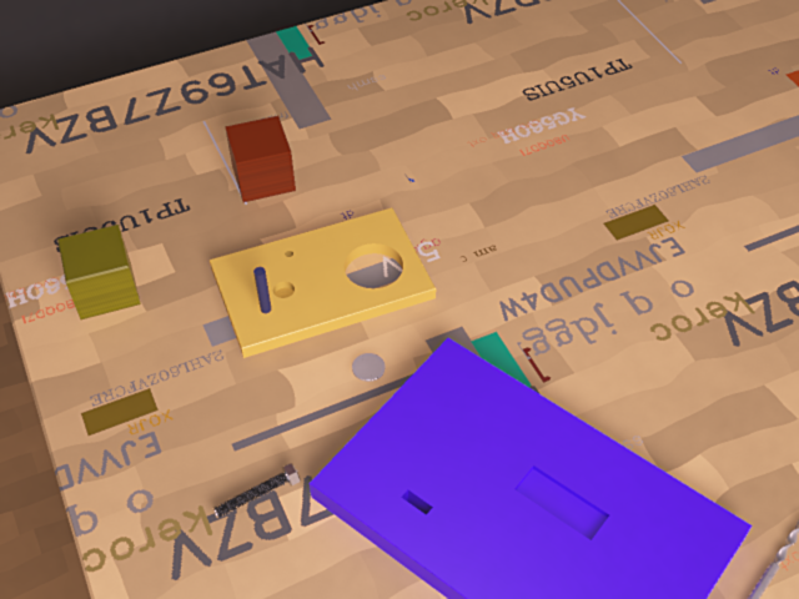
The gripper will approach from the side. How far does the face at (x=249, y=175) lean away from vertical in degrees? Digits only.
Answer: 0
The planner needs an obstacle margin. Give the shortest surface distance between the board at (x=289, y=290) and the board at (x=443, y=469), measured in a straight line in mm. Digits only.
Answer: 47
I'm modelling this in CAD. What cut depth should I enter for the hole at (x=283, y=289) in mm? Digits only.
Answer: 7
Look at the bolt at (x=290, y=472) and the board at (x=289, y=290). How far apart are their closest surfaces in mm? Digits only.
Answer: 92
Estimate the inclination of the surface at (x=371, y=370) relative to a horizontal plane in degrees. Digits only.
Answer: 0
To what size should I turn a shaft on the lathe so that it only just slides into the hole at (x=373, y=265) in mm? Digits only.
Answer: 42
